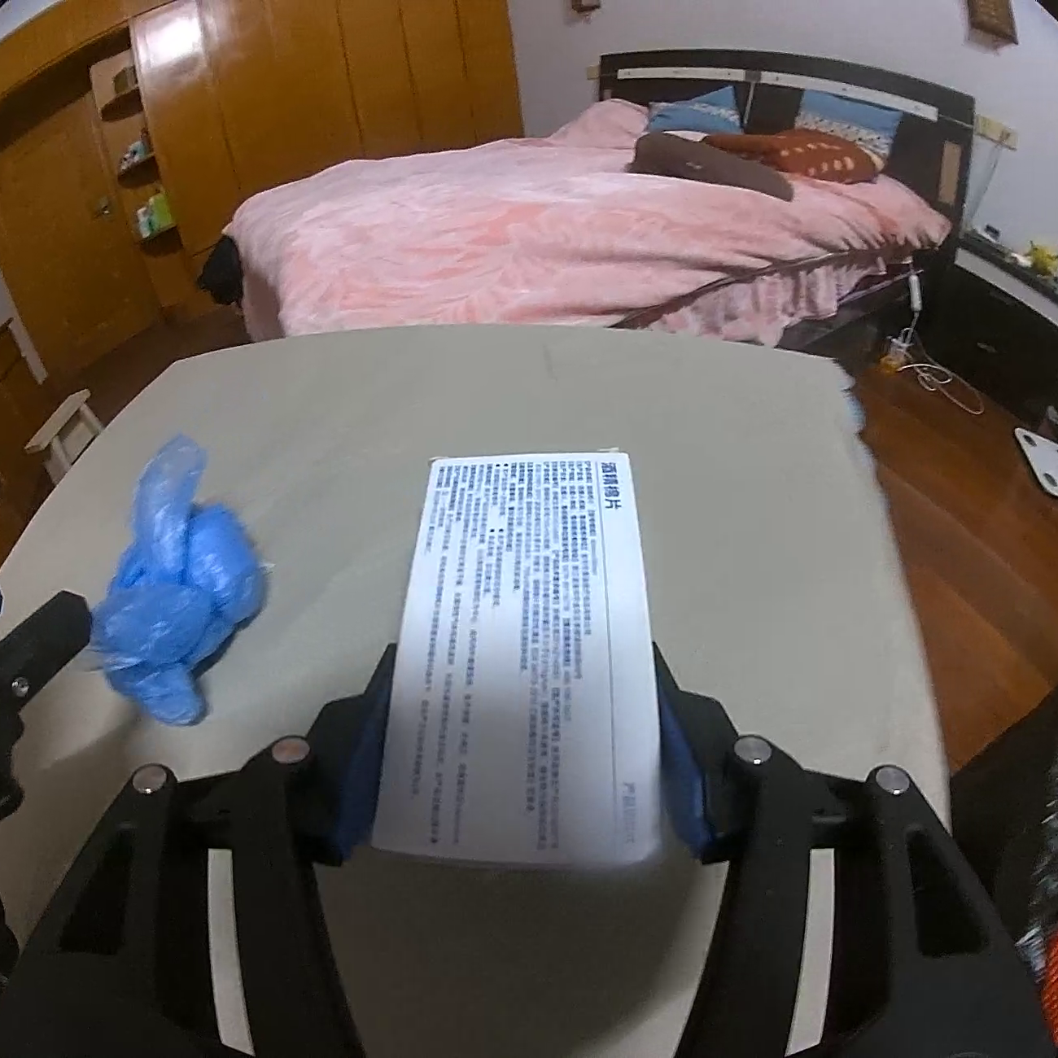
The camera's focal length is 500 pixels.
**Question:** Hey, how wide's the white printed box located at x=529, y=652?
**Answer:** 53 mm

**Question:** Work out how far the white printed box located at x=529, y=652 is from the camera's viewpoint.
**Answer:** 99 mm

